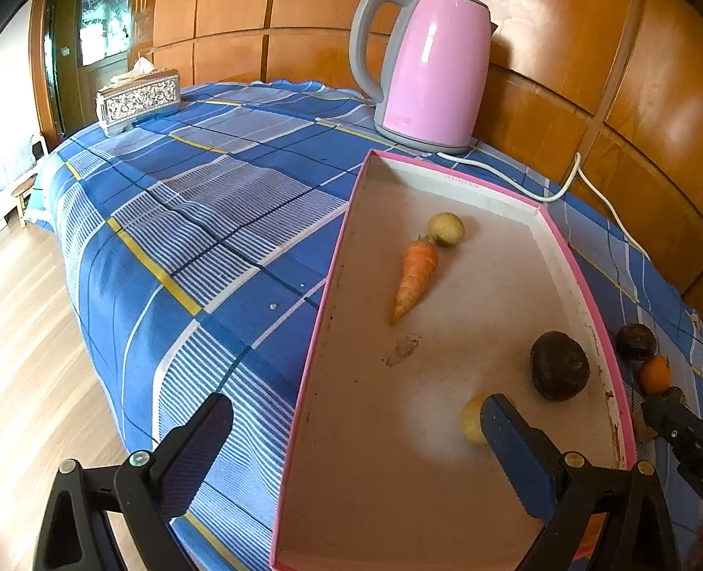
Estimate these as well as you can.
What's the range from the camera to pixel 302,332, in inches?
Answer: 5.9 inches.
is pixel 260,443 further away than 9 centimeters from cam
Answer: Yes.
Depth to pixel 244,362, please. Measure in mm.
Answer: 136 millimeters.
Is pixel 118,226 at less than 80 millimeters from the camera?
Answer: No.
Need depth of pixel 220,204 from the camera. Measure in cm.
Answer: 22.3 centimeters.
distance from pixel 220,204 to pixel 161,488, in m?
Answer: 0.218 meters.
